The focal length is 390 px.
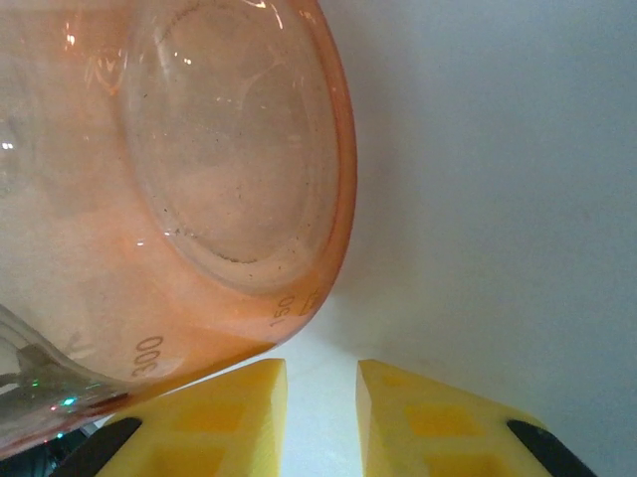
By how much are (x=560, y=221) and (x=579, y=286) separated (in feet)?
0.037

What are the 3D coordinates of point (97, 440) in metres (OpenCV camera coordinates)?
(-0.033, 0.030, 0.058)

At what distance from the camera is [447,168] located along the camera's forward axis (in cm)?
6.9

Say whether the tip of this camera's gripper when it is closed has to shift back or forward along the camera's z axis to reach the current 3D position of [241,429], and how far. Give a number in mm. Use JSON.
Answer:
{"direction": "back", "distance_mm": 33}

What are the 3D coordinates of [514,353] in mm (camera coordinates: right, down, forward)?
(37, 21, 72)

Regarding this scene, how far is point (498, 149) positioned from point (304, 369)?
7.7 cm

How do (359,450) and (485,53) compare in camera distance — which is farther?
(359,450)

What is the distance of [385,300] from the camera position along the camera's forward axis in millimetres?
86

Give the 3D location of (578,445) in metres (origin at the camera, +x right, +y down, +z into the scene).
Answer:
(0.047, 0.037, 0.070)

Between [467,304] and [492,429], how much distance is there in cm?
2.2

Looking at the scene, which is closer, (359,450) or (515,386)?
(515,386)

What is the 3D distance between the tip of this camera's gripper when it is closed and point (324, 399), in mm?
19

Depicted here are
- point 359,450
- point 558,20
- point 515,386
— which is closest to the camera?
point 558,20

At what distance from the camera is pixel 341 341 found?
9.8 centimetres

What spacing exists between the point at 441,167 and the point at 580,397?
1.83 inches

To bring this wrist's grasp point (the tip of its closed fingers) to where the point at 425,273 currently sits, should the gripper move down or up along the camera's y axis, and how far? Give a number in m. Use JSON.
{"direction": "up", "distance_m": 0.027}

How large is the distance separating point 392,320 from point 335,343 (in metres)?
0.019

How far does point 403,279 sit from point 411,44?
0.146ft

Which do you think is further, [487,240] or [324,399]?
[324,399]

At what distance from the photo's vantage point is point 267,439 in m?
0.067

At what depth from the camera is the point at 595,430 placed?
67 millimetres

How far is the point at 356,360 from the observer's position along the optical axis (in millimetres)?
97

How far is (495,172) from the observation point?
0.211 ft

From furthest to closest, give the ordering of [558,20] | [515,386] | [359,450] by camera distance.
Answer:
1. [359,450]
2. [515,386]
3. [558,20]

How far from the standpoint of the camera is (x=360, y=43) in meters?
0.071

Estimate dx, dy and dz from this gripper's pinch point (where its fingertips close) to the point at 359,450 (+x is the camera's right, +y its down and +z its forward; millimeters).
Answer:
(11, 25, 13)

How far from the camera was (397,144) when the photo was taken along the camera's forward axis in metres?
0.073
